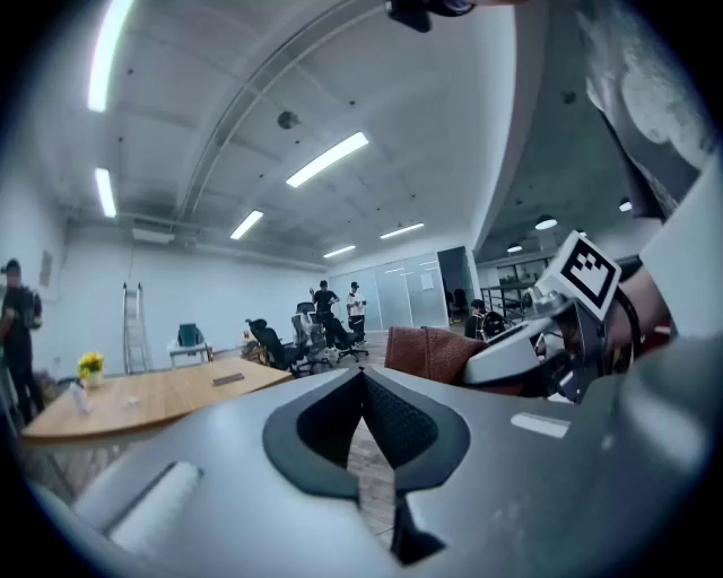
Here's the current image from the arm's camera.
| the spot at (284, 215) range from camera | 422 centimetres |
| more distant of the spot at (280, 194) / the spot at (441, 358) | the spot at (280, 194) |
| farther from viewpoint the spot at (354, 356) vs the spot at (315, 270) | the spot at (315, 270) |
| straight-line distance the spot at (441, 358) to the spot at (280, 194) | 429 centimetres |
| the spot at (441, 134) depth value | 231 centimetres |
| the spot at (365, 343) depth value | 432 centimetres |
